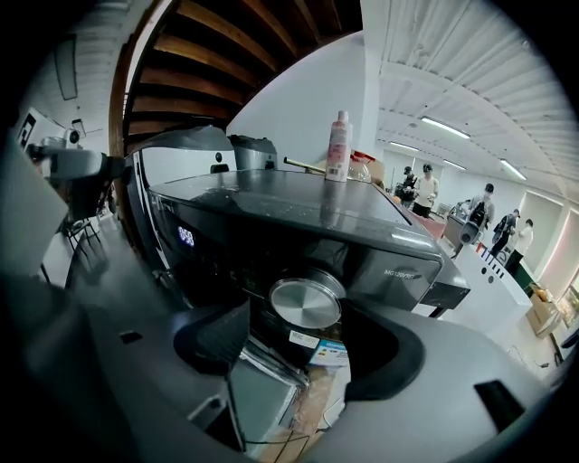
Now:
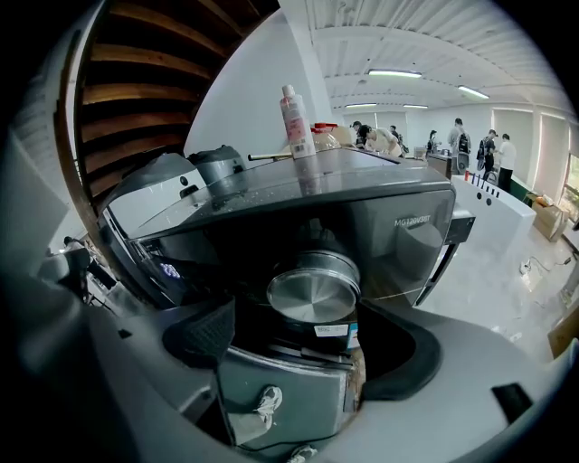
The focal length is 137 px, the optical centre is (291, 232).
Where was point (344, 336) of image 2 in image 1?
[311, 350]
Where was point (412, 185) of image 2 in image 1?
[410, 249]
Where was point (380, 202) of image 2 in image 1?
[379, 253]
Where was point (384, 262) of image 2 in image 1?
[369, 299]
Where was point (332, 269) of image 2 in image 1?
[327, 287]
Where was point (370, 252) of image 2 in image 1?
[359, 287]
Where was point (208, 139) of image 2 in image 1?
[253, 126]
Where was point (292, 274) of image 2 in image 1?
[296, 281]
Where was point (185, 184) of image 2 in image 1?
[219, 161]
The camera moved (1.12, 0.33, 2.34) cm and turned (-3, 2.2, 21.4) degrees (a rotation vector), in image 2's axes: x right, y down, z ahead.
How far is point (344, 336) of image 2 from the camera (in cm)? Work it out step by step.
In image 1: (311, 350)
Lens distortion: too large to triangulate
Depth ≈ 14.7 cm
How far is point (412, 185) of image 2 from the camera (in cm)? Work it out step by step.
In image 1: (410, 249)
Lens distortion: too large to triangulate
Depth ≈ 5.8 cm
